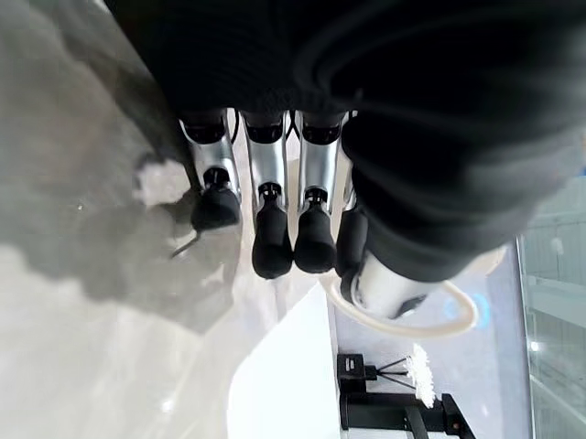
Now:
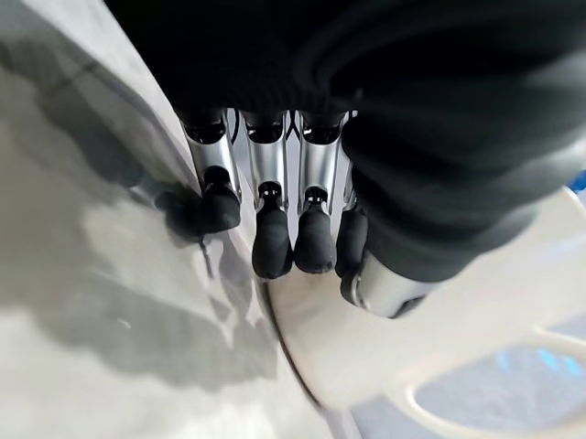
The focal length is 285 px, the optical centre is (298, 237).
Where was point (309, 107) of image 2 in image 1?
on the gripper
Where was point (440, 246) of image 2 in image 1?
on the gripper
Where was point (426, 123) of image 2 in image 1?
on the gripper
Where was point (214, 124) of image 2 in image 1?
on the gripper
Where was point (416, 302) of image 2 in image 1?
on the gripper
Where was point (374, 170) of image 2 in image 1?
on the gripper
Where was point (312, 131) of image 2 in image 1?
on the gripper
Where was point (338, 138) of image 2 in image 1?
on the gripper
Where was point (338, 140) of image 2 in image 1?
on the gripper
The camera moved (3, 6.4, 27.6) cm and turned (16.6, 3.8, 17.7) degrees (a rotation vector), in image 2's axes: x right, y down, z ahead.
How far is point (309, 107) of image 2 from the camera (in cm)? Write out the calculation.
Same point in image 1: it moves with the camera, so can't triangulate
Depth by eye ≈ 7.8 cm
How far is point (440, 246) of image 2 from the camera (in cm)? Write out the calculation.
Same point in image 1: it moves with the camera, so can't triangulate
Depth by eye ≈ 6.8 cm
